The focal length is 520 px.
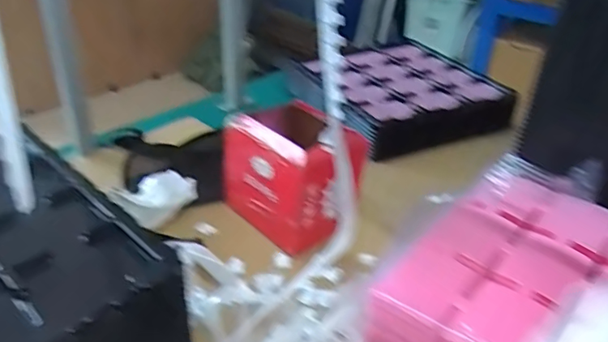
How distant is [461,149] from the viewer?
2.965ft

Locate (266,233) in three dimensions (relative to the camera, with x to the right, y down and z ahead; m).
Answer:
(-0.051, 0.086, 0.716)

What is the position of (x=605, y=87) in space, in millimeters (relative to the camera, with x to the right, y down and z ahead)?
(343, -95, 597)

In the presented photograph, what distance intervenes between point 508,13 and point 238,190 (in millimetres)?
1377

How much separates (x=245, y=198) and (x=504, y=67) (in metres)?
1.384

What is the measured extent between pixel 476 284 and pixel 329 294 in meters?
0.199

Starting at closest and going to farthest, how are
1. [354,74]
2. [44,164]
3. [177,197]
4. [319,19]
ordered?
[319,19]
[44,164]
[177,197]
[354,74]

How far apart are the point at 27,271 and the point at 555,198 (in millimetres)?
560

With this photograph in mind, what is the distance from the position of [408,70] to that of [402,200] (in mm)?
279

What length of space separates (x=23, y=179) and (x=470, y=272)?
386 millimetres

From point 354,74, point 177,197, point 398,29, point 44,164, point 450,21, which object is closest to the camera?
point 44,164

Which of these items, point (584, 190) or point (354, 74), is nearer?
point (584, 190)

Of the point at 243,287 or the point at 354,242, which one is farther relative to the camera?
the point at 354,242

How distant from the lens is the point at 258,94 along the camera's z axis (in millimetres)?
1111

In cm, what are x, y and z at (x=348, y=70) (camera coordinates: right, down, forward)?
(8.9, -20.3, 105.4)

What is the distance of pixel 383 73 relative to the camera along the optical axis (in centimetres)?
103.7

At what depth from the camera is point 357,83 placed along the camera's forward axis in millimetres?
1000

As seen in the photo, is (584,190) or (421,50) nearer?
(584,190)

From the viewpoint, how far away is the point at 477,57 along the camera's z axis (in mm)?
1959

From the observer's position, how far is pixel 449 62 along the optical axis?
1.085 metres

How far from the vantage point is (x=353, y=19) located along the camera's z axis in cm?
219.5

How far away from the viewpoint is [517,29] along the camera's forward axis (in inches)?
68.61

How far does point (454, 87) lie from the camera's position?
38.69 inches
